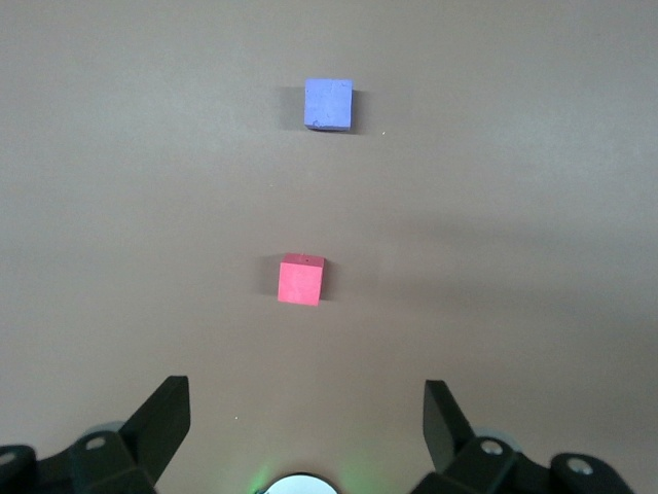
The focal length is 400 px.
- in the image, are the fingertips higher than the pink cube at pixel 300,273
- no
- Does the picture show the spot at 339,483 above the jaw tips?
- no
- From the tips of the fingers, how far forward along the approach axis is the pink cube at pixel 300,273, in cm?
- 40.8 centimeters
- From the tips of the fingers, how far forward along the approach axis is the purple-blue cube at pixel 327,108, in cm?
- 37.7 centimeters
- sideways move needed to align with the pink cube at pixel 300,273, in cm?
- left by 3.5 centimeters
